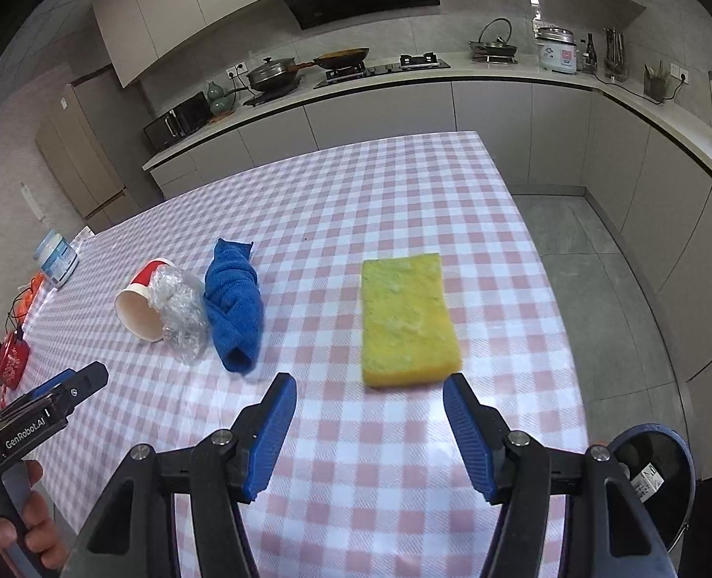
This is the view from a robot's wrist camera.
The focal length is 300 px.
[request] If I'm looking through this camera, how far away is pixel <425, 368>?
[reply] 172 millimeters.
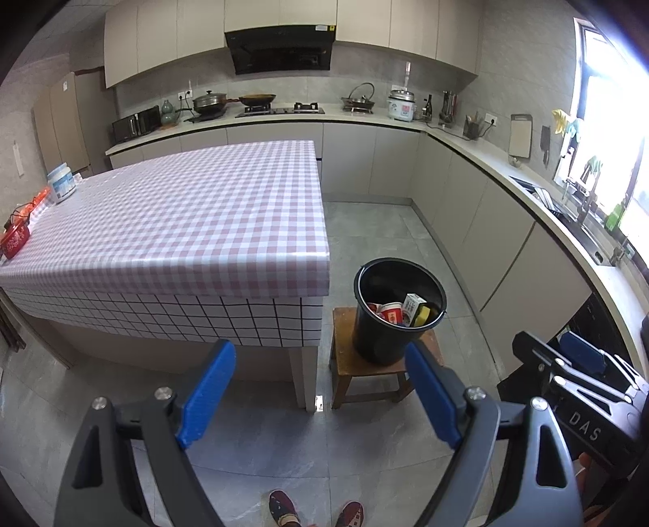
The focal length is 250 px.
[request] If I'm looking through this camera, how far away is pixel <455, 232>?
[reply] 1498 millimeters.
